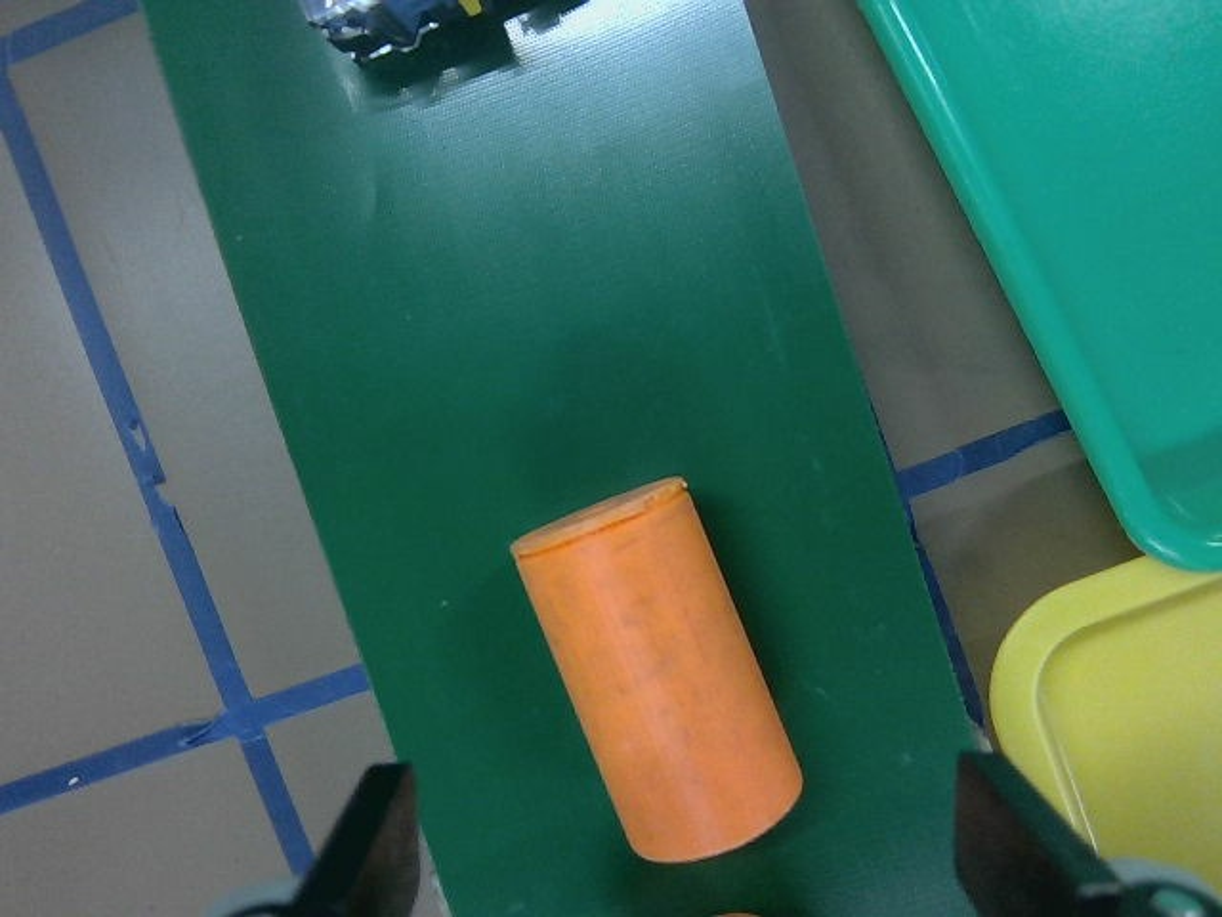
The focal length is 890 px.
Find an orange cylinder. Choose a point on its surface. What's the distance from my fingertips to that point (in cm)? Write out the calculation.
Where the fingertips would meet: at (680, 778), depth ≈ 16.0 cm
Orange cylinder: at (631, 597), depth ≈ 19.6 cm
Ahead = object depth - fingertip depth = 19.6 - 16.0 = 3.6 cm
Right of the fingertips ≈ -0.8 cm
Down from the fingertips ≈ -2.7 cm
Total distance = sqrt(ahead^2 + right^2 + down^2) = sqrt(3.6^2 + (-0.8)^2 + (-2.7)^2) = 4.6 cm
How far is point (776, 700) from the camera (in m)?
0.233
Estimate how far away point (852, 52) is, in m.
0.291
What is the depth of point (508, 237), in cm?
22.9
